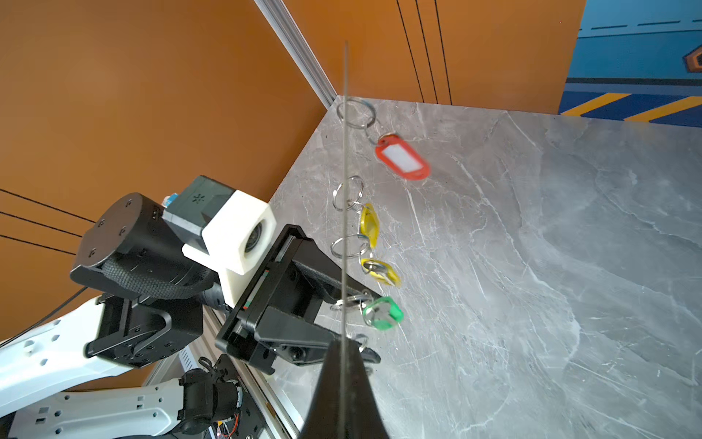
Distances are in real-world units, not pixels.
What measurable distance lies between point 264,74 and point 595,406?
0.868 meters

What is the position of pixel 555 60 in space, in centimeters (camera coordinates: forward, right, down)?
(39.5, 34.2, -22.8)

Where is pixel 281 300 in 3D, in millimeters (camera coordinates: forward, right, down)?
(183, -46, 62)

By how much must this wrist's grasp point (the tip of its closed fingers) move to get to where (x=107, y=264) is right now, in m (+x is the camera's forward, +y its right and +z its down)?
(0.073, -0.158, -0.017)

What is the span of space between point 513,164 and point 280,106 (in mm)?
619

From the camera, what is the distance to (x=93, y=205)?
518 mm

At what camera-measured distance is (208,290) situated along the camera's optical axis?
0.217 m

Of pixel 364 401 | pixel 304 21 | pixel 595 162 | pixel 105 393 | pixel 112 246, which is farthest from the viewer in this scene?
pixel 304 21

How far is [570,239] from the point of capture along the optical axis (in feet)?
1.237

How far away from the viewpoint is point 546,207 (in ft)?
1.345

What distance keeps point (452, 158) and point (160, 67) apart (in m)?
0.651

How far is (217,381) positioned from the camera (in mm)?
565

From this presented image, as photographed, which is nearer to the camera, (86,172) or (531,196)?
(531,196)

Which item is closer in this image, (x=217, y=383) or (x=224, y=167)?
(x=217, y=383)

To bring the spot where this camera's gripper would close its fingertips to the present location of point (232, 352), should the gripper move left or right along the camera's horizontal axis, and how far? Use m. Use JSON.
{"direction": "left", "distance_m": 0.074}

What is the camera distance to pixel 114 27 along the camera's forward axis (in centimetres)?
46.2

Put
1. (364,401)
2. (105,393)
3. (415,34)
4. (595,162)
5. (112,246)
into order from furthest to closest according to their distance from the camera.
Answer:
(415,34) > (595,162) > (105,393) > (112,246) > (364,401)

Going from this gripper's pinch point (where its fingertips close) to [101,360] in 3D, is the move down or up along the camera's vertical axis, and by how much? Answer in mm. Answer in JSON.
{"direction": "down", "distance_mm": 75}

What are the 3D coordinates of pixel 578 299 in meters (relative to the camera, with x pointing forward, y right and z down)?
(0.345, 0.332, 0.115)

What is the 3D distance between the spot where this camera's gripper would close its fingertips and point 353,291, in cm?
8.0

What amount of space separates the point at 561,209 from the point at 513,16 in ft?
0.959

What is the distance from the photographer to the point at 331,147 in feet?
2.429

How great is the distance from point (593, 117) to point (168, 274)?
0.655m

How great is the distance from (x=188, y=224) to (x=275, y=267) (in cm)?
7.9

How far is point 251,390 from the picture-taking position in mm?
531

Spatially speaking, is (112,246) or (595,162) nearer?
(112,246)

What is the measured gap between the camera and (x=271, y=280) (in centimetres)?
18.1
